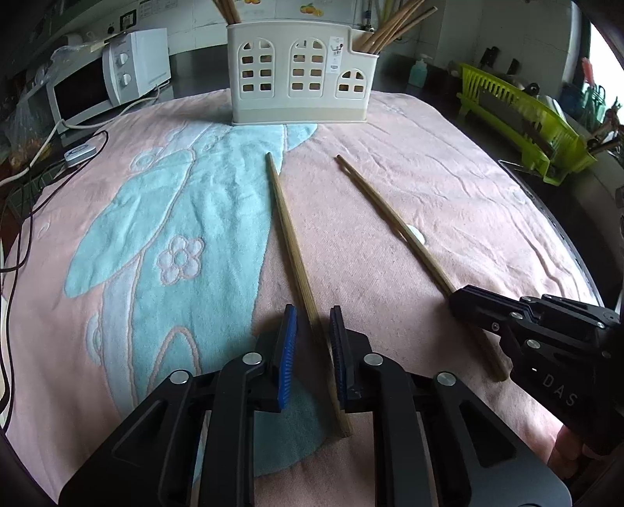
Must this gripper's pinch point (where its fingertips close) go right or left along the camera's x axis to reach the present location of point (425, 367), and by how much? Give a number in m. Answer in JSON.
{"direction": "right", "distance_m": 0.062}

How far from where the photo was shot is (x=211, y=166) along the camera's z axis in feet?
0.69

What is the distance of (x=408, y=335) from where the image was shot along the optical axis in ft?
0.41

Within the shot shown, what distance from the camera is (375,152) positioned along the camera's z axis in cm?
24.9

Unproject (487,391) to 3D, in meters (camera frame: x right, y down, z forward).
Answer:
(0.107, 0.086, 0.101)

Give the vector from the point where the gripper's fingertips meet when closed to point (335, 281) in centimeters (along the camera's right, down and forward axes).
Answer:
(1.3, -1.7, 1.4)

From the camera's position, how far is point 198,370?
0.10m

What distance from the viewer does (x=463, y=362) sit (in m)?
0.11

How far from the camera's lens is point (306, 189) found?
0.645 feet

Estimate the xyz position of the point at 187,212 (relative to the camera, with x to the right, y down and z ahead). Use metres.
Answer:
(-0.101, -0.032, 0.171)

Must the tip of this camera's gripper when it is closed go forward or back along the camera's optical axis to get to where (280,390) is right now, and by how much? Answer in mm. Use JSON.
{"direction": "back", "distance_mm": 63}

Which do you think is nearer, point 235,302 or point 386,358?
point 386,358

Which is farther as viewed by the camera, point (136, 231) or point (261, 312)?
point (136, 231)

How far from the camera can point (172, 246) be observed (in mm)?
151

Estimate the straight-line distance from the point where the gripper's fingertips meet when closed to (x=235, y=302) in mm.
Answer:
46

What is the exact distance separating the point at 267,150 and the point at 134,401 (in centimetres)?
24.7

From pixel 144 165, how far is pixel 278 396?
0.923ft

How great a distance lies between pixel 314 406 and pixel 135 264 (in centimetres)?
15.0

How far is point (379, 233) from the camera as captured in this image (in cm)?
17.3

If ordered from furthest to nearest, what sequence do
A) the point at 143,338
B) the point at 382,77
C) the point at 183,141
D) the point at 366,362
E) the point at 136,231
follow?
the point at 382,77
the point at 183,141
the point at 136,231
the point at 143,338
the point at 366,362

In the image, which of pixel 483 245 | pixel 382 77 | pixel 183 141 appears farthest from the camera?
pixel 382 77

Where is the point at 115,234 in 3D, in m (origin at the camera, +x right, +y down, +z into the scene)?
(-0.168, -0.015, 0.151)

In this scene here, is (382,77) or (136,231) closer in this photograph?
(136,231)

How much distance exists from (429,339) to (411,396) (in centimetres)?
7.9

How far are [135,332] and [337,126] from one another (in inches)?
12.36

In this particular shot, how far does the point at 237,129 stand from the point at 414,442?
32.5 centimetres

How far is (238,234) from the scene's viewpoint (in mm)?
161
